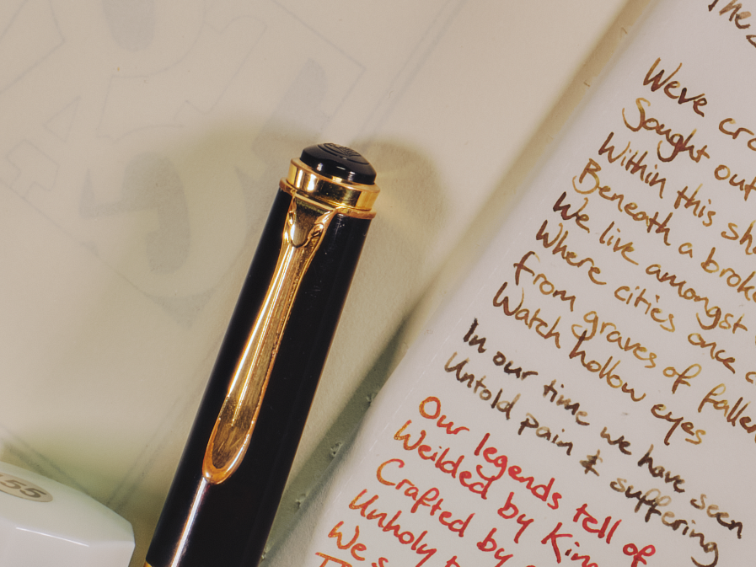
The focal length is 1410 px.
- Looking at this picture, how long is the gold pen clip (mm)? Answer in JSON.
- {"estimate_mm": 42}
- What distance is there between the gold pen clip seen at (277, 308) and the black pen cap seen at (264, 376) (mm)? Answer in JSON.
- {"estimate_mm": 9}
